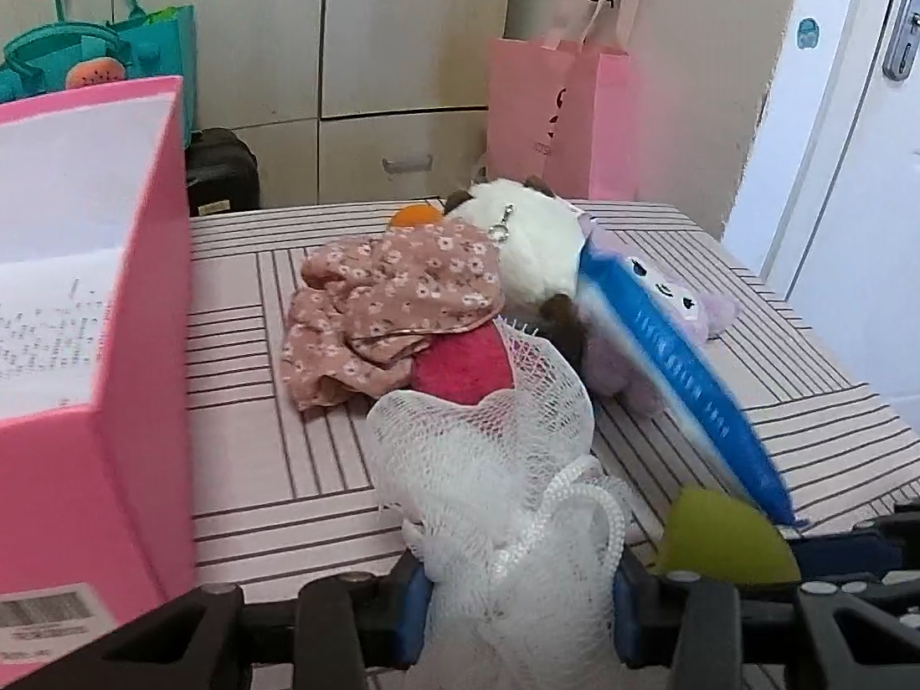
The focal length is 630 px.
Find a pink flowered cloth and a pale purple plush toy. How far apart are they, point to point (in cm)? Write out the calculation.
Pink flowered cloth: pixel (372, 302), depth ~ 23.4 cm
Pale purple plush toy: pixel (702, 314), depth ~ 32.2 cm
Difference across the image ~ 15.6 cm
Depth difference = 32.2 - 23.4 = 8.8 cm
Total distance = sqrt(difference across the image**2 + depth difference**2) = sqrt(15.6**2 + 8.8**2) = 17.9 cm
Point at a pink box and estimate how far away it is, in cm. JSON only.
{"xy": [13, 511], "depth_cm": 10.0}
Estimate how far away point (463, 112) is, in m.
1.12
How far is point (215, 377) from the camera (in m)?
0.27
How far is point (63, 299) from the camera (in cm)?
28.4
